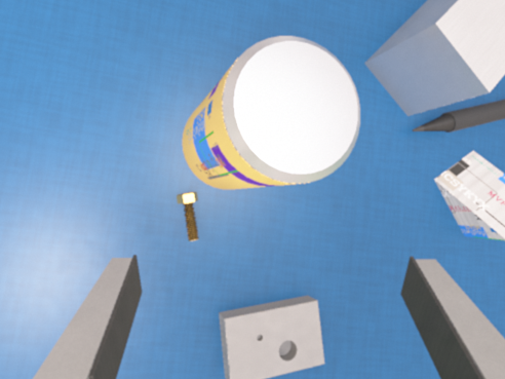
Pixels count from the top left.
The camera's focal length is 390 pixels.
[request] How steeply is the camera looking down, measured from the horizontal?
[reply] Approx. 71°
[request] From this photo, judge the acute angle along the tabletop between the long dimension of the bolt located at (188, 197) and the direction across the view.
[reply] Approx. 80°
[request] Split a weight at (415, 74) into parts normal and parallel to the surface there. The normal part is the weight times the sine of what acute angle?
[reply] Approx. 0°
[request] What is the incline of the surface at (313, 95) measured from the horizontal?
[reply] Approx. 0°
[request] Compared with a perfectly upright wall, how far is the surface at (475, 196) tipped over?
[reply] Approx. 55°
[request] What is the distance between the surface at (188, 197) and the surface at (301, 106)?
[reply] Approx. 5 inches
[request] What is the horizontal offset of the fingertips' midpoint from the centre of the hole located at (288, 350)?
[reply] Approx. 4 inches
